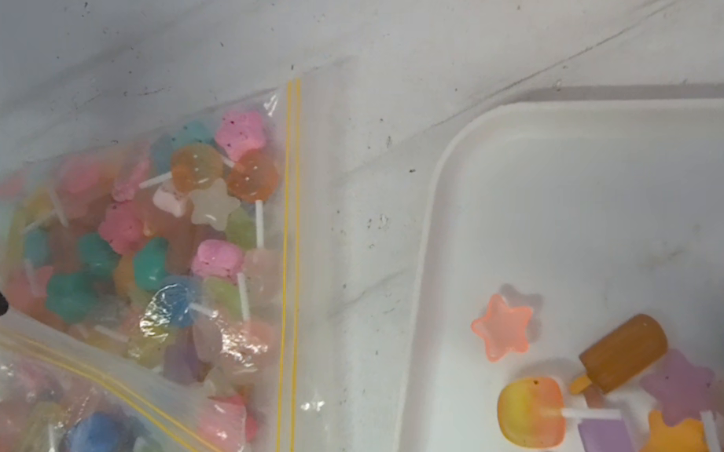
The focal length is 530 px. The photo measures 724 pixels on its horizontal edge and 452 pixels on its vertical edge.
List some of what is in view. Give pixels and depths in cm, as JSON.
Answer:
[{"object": "tray", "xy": [637, 186], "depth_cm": 17.3}]

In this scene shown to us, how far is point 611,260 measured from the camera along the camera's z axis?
0.173m

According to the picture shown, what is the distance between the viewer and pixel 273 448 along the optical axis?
222mm

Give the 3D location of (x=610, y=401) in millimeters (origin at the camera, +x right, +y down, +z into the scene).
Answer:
(83, 54, 164)

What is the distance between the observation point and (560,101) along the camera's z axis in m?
0.184

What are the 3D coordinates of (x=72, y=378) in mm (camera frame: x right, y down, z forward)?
(-130, 66, 268)

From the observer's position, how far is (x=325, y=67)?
10.04 inches

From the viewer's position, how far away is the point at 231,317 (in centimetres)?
23.9

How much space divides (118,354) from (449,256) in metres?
0.158

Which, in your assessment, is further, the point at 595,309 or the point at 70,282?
the point at 70,282

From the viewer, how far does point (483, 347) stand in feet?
0.622

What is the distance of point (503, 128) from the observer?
199mm

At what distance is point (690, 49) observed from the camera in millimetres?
175

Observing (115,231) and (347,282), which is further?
(115,231)

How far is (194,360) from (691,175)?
0.687ft

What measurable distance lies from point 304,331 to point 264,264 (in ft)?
0.112

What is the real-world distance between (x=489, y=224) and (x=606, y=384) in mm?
68

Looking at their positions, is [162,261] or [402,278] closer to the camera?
[402,278]
